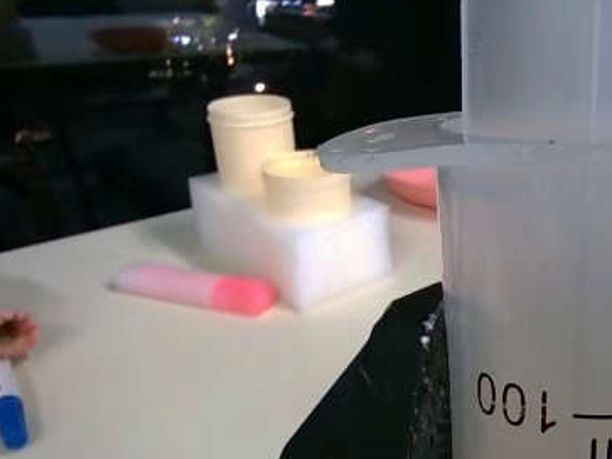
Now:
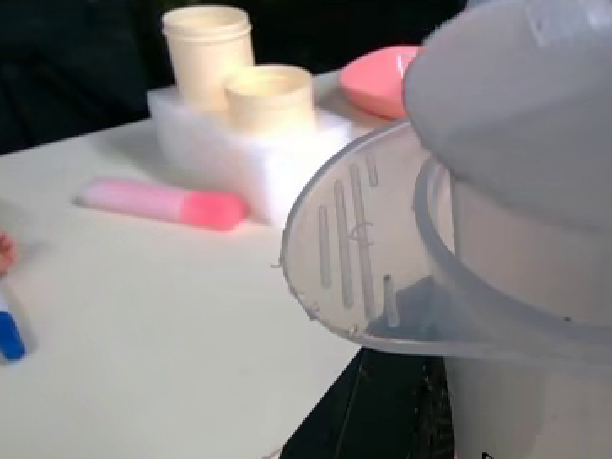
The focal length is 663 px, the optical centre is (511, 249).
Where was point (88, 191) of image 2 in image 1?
[122, 275]
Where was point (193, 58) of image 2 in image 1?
[234, 143]
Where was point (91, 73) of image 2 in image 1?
[157, 179]
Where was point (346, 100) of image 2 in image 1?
[388, 190]
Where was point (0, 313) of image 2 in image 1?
[10, 397]
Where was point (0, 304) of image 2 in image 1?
[12, 388]
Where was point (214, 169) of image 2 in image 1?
[248, 254]
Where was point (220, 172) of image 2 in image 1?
[253, 257]
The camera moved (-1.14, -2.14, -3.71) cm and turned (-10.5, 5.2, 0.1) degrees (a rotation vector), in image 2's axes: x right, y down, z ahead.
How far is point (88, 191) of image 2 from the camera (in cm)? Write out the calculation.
In image 1: (122, 275)
Lens distortion: too large to triangulate
Estimated depth: about 49.6 cm
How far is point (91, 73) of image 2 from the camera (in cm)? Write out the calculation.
In image 1: (157, 179)
Lens distortion: too large to triangulate
Estimated depth: about 86.7 cm
